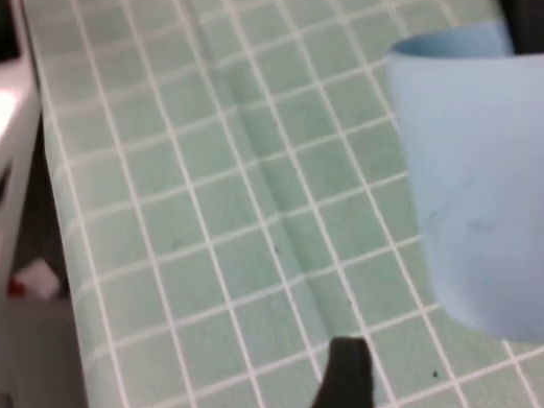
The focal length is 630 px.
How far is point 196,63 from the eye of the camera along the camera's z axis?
50.7 centimetres

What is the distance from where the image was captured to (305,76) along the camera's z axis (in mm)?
497

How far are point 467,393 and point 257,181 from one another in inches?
7.90

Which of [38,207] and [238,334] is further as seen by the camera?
[38,207]

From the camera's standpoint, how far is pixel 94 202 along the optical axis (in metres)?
0.458

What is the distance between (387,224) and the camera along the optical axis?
439 millimetres

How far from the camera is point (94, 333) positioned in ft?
1.377

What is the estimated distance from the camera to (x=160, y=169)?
1.533 ft

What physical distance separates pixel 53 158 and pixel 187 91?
112 millimetres

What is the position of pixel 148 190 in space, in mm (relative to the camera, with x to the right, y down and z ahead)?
(-89, -10, 460)

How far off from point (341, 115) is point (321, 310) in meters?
0.154

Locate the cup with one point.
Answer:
[515,180]

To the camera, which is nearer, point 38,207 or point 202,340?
point 202,340

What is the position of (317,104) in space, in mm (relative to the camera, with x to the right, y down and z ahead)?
(35, -76, 485)

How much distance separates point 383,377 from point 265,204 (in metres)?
0.143

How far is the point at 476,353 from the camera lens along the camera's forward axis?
400mm

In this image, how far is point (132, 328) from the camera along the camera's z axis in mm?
418
